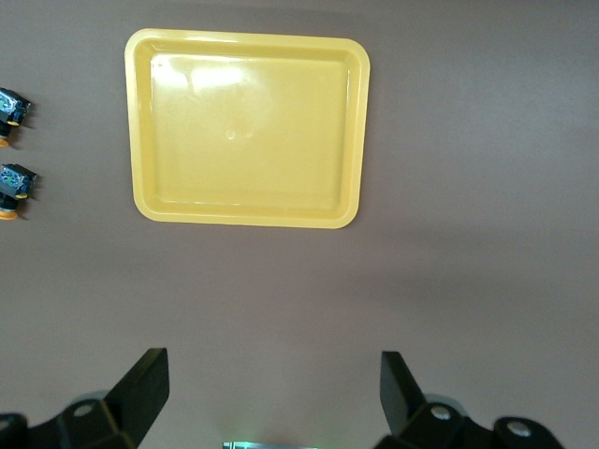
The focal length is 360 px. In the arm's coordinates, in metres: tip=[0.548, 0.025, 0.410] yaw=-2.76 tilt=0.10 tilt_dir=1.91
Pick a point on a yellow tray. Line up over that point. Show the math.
Yellow tray: at (246, 122)
Where the gripper would land: (293, 206)
Offset right in the picture ≈ -0.067 m
Offset up in the picture ≈ 0.129 m
Picture right, in the arm's axes = (cos(yaw), sin(yaw)) = (cos(-2.76), sin(-2.76)) = (-0.928, -0.372)
Picture up, in the arm's axes = (-sin(yaw), cos(yaw)) = (0.372, -0.928)
Move = offset right × picture right + offset up × picture up = -0.067 × (-0.928, -0.372) + 0.129 × (0.372, -0.928) = (0.110, -0.095) m
Target = tip + move = (0.548, 0.025) + (0.110, -0.095) = (0.658, -0.070) m
Distance to move = √(0.110² + (-0.095)²) = 0.145 m
Already lined up (within 0.02 m)? 0.145 ≥ 0.02, so no
